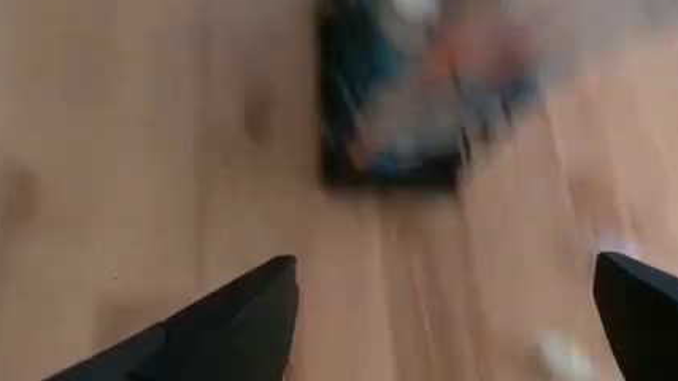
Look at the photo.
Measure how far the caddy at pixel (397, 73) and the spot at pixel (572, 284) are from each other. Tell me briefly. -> Looks like 17.2 centimetres.
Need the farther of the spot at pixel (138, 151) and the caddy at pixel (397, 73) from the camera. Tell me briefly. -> That would be the spot at pixel (138, 151).
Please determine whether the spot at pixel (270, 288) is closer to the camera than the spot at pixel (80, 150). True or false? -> true
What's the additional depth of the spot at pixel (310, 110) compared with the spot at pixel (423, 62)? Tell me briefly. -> The gap is 9.8 centimetres.
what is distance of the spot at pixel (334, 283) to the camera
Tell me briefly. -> About 26.2 centimetres from the camera.
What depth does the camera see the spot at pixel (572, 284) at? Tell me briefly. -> Somewhere near 29.0 centimetres.
